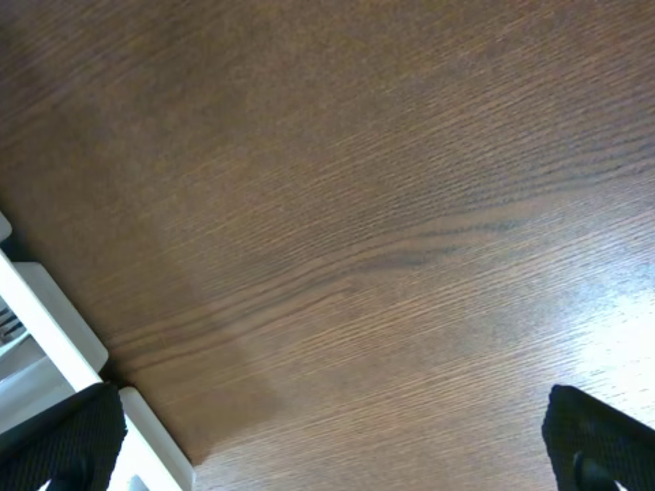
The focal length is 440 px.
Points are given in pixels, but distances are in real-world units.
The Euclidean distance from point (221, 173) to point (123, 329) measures 0.127 metres.
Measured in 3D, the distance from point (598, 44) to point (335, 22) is 0.132 metres.
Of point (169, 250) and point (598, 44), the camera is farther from point (169, 250).
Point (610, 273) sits 0.242 metres from the camera.
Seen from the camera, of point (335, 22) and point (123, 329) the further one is point (123, 329).
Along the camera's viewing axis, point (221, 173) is 0.260 metres out.
